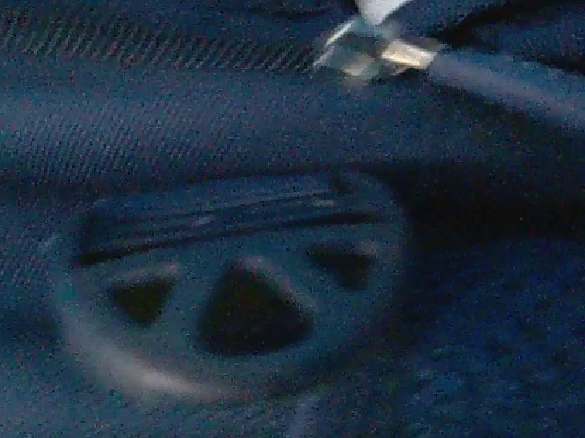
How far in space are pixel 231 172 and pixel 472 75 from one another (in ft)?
0.122

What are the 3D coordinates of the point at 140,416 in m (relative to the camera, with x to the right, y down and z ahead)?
(-0.016, 0.020, 0.057)

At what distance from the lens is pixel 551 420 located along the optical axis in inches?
2.21

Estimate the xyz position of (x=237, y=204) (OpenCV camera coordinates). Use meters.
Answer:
(-0.007, -0.002, 0.069)

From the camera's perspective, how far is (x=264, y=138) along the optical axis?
0.250ft

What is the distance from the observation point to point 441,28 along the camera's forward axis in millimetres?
97

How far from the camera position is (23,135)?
0.072 m

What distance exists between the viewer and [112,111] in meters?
0.073

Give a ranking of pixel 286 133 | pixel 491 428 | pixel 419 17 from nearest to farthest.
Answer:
pixel 491 428 < pixel 286 133 < pixel 419 17

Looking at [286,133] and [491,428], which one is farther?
[286,133]

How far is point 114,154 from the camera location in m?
0.074

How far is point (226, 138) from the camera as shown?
0.075 metres

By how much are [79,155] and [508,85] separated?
2.35 inches

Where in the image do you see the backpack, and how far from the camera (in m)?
(214,93), 0.076 m

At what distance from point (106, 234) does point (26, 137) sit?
0.068 feet

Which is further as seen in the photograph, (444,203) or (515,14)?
(515,14)

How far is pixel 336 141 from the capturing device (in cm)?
7.8
